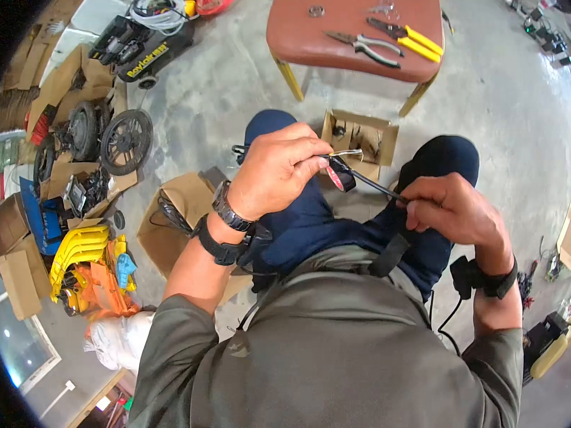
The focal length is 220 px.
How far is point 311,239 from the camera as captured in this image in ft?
1.326

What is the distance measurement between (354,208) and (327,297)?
23.50 inches

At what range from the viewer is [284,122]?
16.54 inches

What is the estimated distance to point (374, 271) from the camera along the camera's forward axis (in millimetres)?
314

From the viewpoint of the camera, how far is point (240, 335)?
23.5cm

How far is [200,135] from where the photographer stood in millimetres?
939

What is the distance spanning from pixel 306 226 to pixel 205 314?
23.8 cm

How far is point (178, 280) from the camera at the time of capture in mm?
285

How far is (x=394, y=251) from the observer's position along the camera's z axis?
12.53 inches

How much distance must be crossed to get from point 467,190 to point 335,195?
2.117 ft

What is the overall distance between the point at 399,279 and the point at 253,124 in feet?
1.337

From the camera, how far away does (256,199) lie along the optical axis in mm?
237

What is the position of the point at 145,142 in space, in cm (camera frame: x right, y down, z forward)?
(-77.7, -39.2, 98.1)

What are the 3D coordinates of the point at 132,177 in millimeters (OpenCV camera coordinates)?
(-912, -218, 1052)

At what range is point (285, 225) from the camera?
401 millimetres

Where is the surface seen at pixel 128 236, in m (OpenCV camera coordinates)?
(-1.162, 0.155, 1.300)
